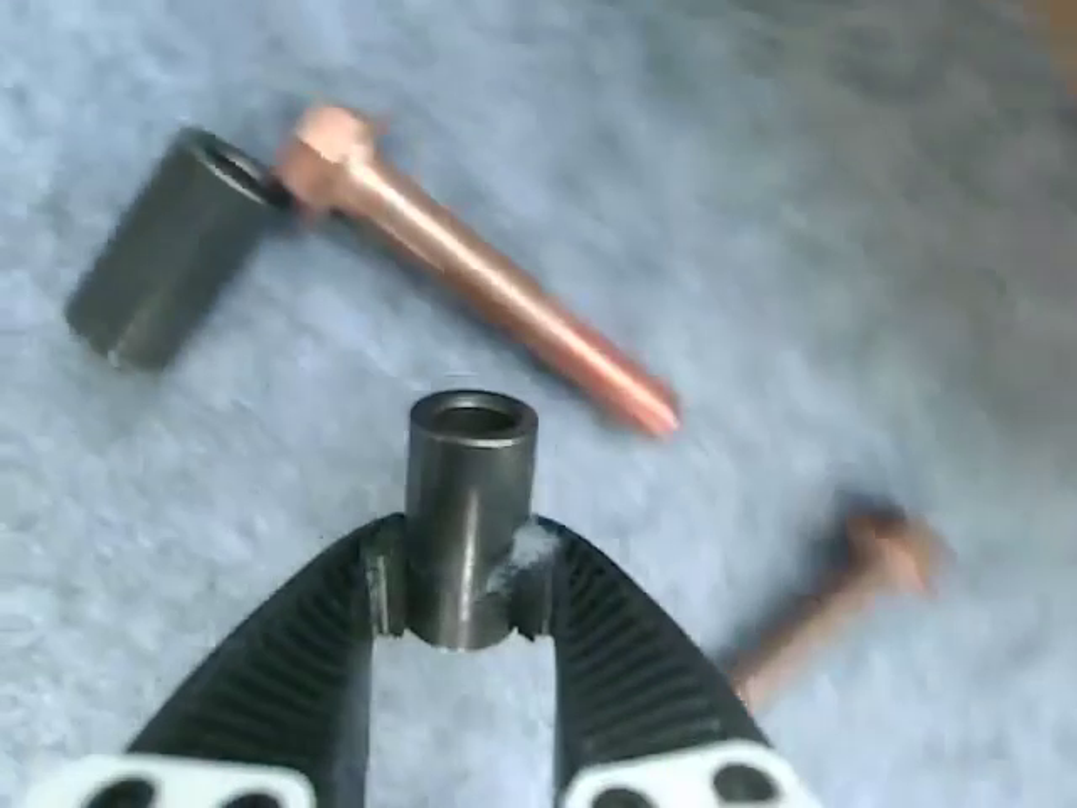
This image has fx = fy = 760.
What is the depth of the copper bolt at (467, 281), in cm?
12.4
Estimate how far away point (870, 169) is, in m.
0.123
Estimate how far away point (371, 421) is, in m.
0.137
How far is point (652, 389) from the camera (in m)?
0.129
